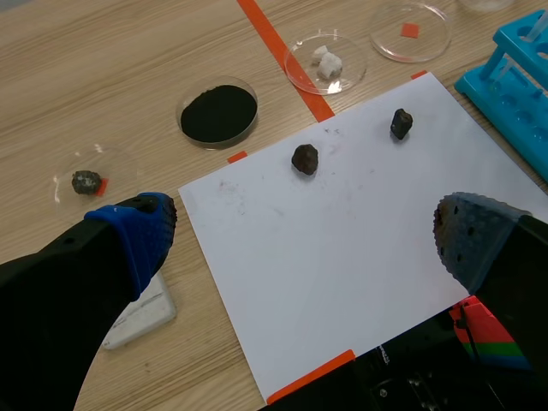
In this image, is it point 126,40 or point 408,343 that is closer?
point 408,343

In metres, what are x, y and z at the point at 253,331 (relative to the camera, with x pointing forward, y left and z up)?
(0.277, 0.019, -0.099)

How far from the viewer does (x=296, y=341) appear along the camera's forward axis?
0.271 m

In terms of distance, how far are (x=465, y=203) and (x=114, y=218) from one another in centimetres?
9.4

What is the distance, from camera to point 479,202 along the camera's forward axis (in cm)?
9.0

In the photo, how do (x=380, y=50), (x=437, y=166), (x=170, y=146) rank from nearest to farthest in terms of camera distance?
(x=437, y=166) → (x=170, y=146) → (x=380, y=50)

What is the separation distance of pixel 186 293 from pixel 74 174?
0.165 meters

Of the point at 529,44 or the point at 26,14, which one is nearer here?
the point at 529,44

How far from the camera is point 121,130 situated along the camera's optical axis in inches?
14.57

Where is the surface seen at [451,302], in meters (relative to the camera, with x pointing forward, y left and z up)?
(0.273, -0.143, -0.074)

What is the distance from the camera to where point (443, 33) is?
38.6 centimetres

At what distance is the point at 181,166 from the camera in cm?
34.6

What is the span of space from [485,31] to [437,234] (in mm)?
395

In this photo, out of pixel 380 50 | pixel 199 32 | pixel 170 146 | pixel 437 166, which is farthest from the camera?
pixel 199 32

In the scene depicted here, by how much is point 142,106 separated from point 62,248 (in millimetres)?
349

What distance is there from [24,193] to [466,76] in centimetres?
47.3

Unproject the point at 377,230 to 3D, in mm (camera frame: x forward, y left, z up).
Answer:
(302, -90, -17)

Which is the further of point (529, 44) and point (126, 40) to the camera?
point (126, 40)

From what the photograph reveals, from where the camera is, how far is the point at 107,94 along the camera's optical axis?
39.3 cm

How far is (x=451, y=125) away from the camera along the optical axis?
1.109 ft

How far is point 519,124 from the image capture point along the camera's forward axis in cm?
31.1

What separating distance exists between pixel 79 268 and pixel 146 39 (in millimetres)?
435

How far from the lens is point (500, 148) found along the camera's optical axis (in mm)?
323
